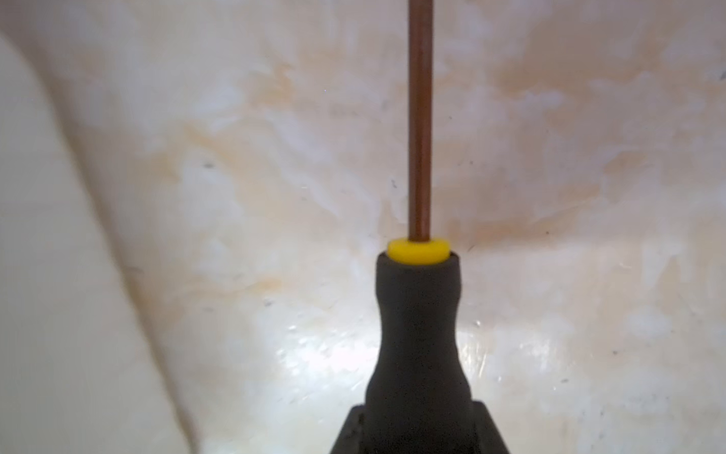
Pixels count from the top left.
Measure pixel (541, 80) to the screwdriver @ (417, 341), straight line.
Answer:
Around 3.7 inches.
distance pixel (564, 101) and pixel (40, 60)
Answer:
Around 7.3 inches.
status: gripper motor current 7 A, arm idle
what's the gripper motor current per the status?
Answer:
The gripper motor current is 7 A.
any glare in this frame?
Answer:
Yes, there's a bright reflection on the shiny surface near the bottom.
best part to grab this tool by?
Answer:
By its thick dark handle
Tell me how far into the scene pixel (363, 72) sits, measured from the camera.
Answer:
Around 4.8 inches.
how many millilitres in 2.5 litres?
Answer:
2500 mL
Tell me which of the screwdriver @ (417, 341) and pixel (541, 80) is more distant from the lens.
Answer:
Pixel (541, 80).
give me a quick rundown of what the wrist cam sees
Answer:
A screwdriver-like tool with a dark handle, a yellow collar and a brownish metal shaft points toward the top of the frame. Behind it is a glossy, marbled cream and tan surface. A plain off-white area with a curved edge fills the left side.
